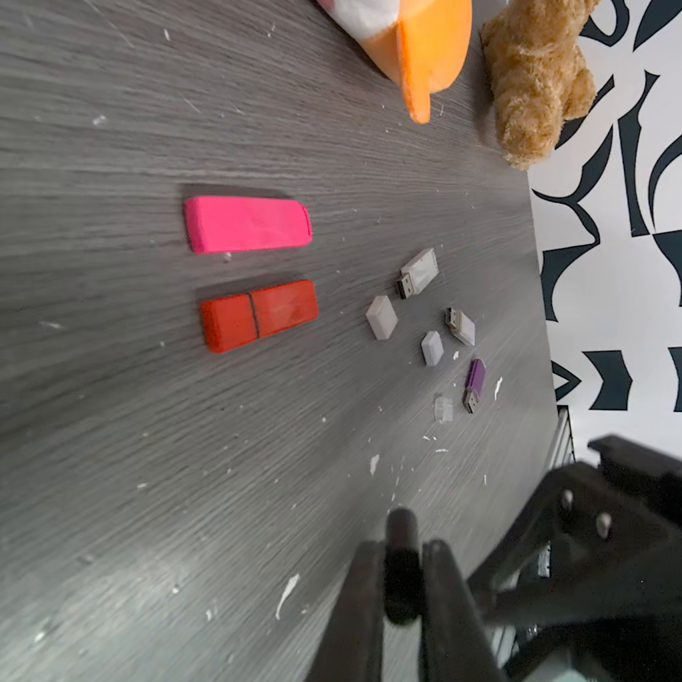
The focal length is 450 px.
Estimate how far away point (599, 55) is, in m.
0.653
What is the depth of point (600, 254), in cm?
70.4
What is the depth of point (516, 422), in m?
0.498
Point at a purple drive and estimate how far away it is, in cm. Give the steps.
Position in the image: (478, 363)
Edge pixels: (469, 411), (480, 359)
Size in the image = √((480 − 469)² + (411 − 359)²) = 53 px
True size ≈ 4.7 cm
Distance from the camera = focal length × true size ÷ size in the image = 450 × 4.7 ÷ 53 = 39.9 cm
